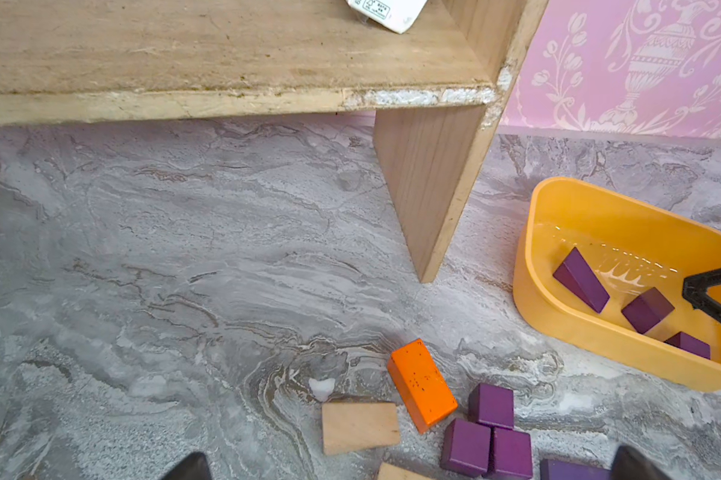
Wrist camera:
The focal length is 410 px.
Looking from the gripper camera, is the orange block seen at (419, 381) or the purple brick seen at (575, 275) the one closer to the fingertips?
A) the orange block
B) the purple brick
A
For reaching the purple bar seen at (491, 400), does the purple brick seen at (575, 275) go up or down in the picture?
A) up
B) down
B
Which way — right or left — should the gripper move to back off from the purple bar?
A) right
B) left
B
